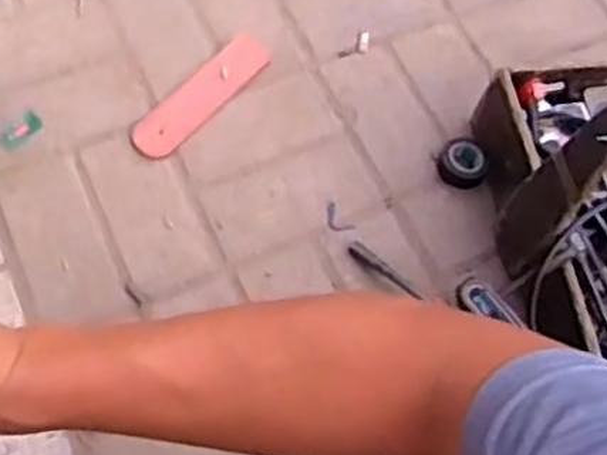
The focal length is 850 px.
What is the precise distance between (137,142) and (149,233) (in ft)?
0.359

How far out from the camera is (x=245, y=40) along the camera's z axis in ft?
3.252

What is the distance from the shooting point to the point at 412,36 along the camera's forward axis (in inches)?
40.75

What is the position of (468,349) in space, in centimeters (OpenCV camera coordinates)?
(7.8, 5.7, 42.0)

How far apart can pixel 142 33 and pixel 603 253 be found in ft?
1.860

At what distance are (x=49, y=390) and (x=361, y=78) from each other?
0.673 meters

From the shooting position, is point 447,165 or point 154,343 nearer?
point 154,343

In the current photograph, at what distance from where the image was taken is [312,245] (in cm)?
90.9

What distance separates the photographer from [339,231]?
3.025ft

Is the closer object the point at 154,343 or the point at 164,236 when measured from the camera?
the point at 154,343

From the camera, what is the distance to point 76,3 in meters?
0.997

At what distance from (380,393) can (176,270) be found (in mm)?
502

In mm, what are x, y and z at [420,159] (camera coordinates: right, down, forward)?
(132, -78, 973)

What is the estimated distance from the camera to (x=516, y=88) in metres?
0.897

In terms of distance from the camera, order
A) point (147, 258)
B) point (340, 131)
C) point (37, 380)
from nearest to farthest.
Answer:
point (37, 380)
point (147, 258)
point (340, 131)

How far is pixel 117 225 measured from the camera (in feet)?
2.919

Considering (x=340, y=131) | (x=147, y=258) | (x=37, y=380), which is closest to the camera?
(x=37, y=380)

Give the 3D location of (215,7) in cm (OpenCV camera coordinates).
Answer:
(-10.7, -26.7, 101.5)

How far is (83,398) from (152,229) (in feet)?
1.607

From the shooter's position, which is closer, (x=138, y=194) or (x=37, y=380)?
(x=37, y=380)

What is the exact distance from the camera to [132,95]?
3.126 ft

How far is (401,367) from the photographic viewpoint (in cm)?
40.6

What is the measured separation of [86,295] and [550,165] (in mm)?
469
